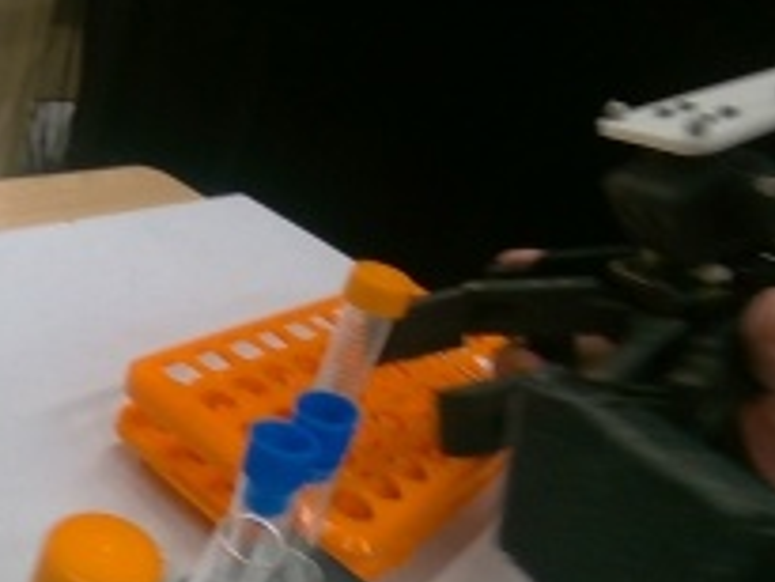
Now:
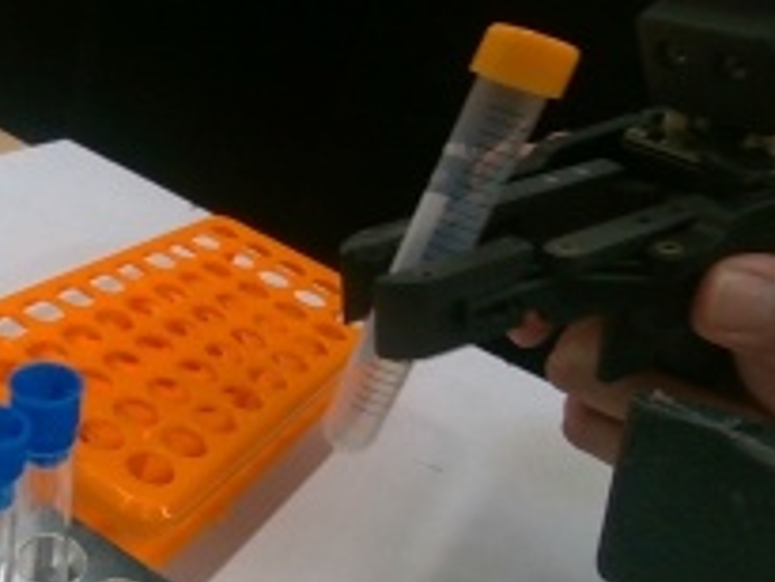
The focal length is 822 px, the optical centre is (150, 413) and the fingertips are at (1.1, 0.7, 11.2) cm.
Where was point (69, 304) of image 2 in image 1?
[268, 345]
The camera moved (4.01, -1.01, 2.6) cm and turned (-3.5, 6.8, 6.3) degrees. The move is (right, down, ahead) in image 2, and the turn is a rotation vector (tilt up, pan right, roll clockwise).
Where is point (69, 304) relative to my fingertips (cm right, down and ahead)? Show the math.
Same point in image 1: (268, 345)
Lens distortion: small
With the camera's turn undone = (268, 345) rotated by (3.5, -6.8, -6.3) degrees = (159, 288)
Shift in x = 159 - 69 = 90 px
Pixels from centre = 159 - 150 = 9 px
Depth = (focal length * move right - pixels from centre * move ahead) / shift = (822 * 4.01 - 9 * 2.6) / 90 = (3296.22 - 23.4) / 90 = 3272.82 / 90 = 36.4 cm
Right of the camera = (x - centre x) * depth / focal length = (69 - 150) * 36.4 / 822 = -3.6 cm
Down from the camera = (y - centre y) * depth / focal length = (304 - 413) * 36.4 / 822 = -4.8 cm
From the fingertips = (right, down, depth) - fingertips = (-3.6, -4.8, 36.4) - (1.1, 0.7, 11.2) = (-4.7, -5.5, 25.2) cm
Between the fingers? no
